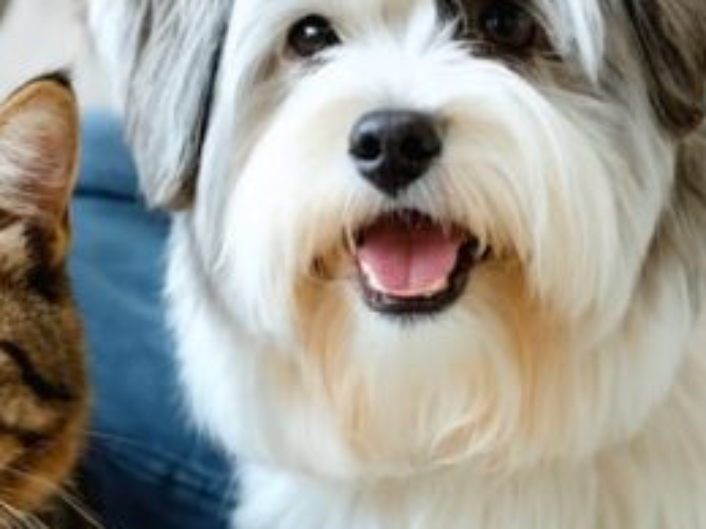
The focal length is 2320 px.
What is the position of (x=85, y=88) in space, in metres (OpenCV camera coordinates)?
(-0.43, -0.28, 3.72)

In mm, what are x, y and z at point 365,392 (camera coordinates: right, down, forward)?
(9, 94, 1718)

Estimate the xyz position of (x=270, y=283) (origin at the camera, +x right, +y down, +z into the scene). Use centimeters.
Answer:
(-6, 1, 166)

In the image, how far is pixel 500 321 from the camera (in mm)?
1693

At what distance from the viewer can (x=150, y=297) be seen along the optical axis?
2.34 meters

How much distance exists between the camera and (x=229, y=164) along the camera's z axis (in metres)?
1.73

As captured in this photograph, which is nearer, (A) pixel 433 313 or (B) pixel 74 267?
(A) pixel 433 313

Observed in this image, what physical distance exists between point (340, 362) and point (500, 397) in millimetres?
120

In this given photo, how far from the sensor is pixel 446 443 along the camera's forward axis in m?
1.76

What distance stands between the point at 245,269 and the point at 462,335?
16 centimetres

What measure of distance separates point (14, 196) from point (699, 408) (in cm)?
56

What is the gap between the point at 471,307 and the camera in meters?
1.68

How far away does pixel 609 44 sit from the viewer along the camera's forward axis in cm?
172

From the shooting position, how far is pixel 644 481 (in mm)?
1815

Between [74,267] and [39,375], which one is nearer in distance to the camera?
[39,375]

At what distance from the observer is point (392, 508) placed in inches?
72.7

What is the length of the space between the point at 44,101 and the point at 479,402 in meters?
0.41

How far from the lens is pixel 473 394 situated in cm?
171

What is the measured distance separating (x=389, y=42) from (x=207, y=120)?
6.4 inches

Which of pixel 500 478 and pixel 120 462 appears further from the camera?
pixel 120 462

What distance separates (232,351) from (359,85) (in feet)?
0.86
